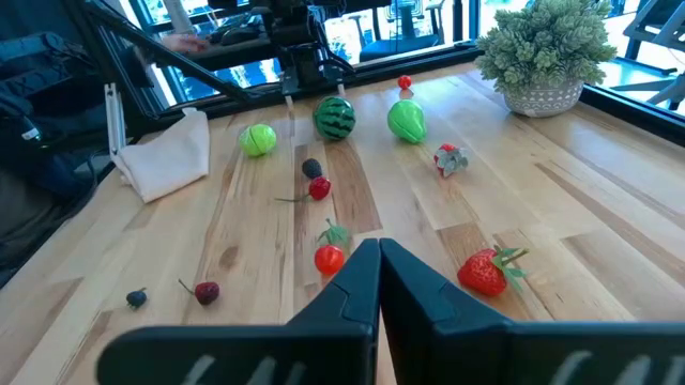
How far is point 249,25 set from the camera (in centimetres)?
114.1

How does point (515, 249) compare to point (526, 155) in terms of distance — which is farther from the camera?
point (526, 155)

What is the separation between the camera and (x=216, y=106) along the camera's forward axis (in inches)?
27.99

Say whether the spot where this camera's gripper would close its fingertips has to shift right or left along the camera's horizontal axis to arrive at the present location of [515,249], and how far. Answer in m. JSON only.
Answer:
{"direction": "right", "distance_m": 0.125}

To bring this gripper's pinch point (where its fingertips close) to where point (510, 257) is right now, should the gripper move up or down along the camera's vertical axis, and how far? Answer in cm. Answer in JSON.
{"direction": "down", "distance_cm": 3.2}

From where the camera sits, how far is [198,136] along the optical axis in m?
0.584

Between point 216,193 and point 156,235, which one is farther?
point 216,193

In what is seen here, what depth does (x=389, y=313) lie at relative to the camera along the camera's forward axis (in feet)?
0.289

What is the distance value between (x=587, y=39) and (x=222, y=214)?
1.467 feet

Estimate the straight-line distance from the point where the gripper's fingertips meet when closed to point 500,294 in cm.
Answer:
18.0

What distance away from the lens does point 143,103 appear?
693mm

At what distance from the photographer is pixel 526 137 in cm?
42.1

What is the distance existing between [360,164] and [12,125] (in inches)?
29.35

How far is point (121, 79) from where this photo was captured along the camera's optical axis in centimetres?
64.1

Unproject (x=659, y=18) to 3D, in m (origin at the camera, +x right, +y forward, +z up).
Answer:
(1.738, 1.932, 0.982)

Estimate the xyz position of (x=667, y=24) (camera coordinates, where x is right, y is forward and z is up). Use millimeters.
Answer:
(1736, 1884, 928)

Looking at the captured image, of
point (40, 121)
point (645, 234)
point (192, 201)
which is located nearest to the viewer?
point (645, 234)

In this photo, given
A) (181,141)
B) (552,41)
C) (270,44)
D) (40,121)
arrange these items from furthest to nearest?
(270,44) > (40,121) > (181,141) > (552,41)

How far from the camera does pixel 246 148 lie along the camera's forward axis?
1.651ft

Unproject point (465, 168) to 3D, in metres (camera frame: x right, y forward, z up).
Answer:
(0.130, 0.391, 0.029)

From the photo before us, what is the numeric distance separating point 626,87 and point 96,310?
3035mm

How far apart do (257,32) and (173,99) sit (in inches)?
17.58

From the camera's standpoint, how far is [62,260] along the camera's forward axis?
384 mm

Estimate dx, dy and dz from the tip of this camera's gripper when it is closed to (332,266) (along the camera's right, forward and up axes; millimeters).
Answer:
(-25, 181, -42)

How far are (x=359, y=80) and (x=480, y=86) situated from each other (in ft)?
0.797

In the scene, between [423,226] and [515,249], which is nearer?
[515,249]

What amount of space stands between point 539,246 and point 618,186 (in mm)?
116
